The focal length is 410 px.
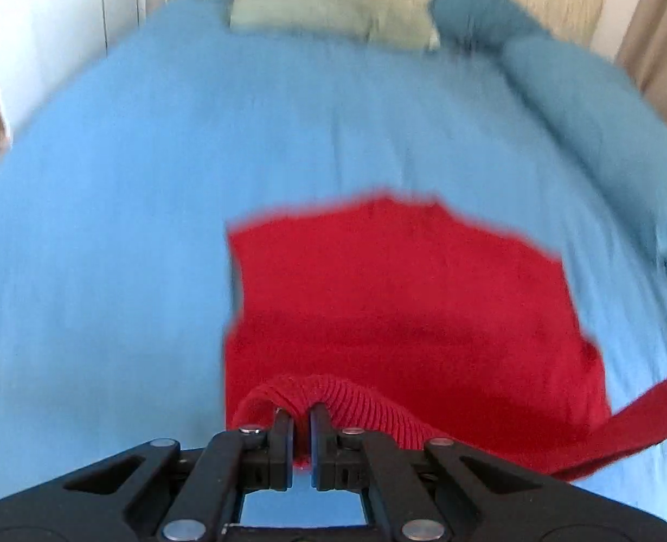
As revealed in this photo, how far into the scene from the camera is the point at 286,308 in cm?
36.5

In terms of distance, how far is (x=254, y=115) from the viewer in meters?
0.589

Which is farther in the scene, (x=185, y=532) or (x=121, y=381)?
(x=121, y=381)

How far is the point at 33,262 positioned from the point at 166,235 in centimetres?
15.4

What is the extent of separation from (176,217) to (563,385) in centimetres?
45.4

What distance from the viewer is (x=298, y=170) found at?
510 mm

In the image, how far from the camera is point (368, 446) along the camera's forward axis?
9.4 centimetres

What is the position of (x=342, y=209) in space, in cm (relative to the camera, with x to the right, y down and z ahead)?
(1.2, -7.2, 47.1)

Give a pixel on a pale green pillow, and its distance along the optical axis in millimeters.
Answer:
(329, 16), 942 millimeters

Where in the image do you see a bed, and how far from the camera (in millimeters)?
(146, 206), 423 millimeters

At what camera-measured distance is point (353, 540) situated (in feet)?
0.182

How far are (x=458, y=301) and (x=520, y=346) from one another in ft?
0.267

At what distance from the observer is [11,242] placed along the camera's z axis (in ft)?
1.150

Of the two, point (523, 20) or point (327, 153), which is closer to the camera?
point (327, 153)

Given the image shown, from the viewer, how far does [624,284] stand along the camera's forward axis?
1.622ft

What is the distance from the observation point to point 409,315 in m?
0.384

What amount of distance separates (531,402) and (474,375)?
2.69 inches

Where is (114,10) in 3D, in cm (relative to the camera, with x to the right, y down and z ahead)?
(-66.9, -87.9, 96.3)

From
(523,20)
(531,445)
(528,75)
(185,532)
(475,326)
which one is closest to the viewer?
(185,532)
